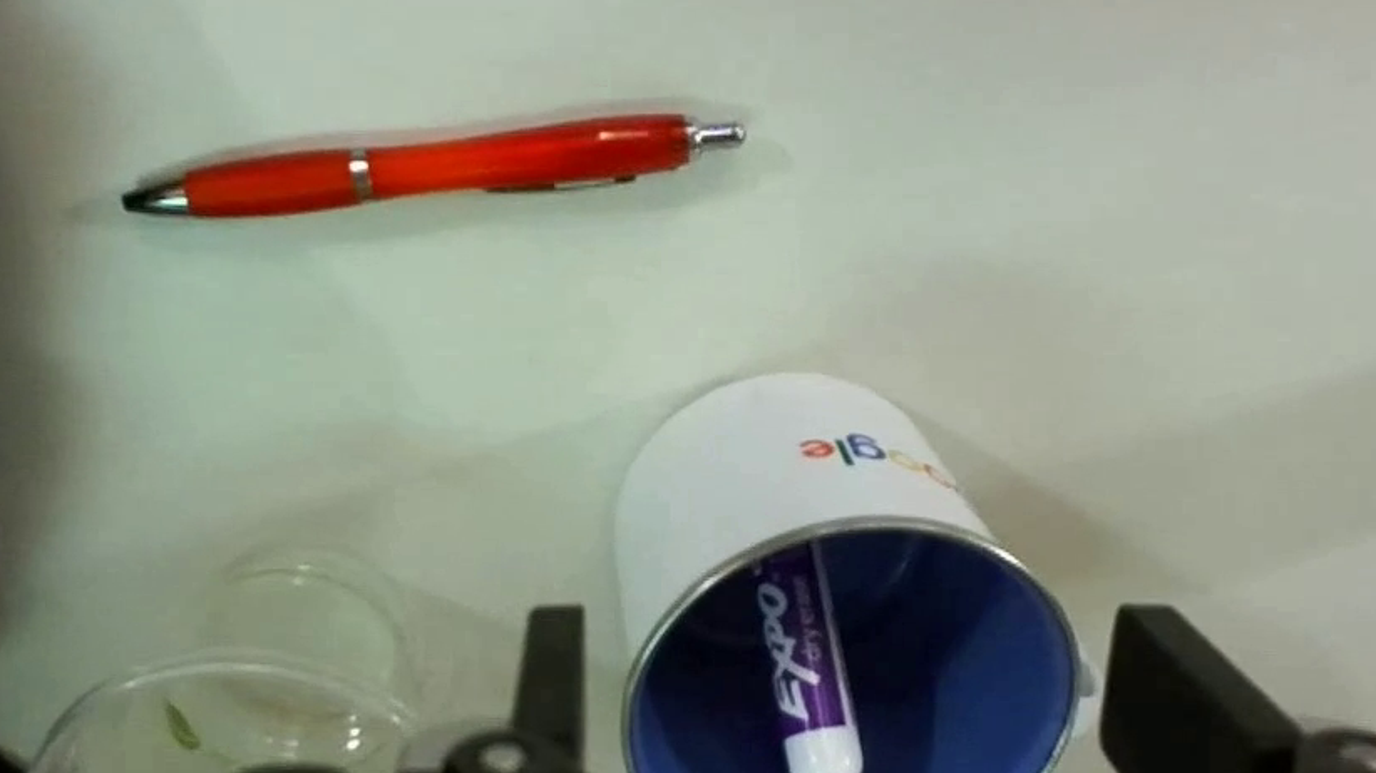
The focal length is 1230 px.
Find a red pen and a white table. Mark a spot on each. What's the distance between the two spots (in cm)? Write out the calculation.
Red pen: at (442, 168), depth ~ 26.8 cm
White table: at (1127, 127), depth ~ 28.6 cm
Gap in the image plane ~ 15.7 cm
Depth gap = 28.6 - 26.8 = 1.8 cm
Distance = sqrt(gap in the image plane**2 + depth gap**2) = sqrt(15.7**2 + 1.8**2) = 15.8 cm
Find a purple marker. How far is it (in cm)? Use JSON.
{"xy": [819, 665], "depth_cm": 28.9}
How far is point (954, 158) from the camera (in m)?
0.286
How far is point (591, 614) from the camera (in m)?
0.341
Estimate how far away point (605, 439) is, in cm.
31.5
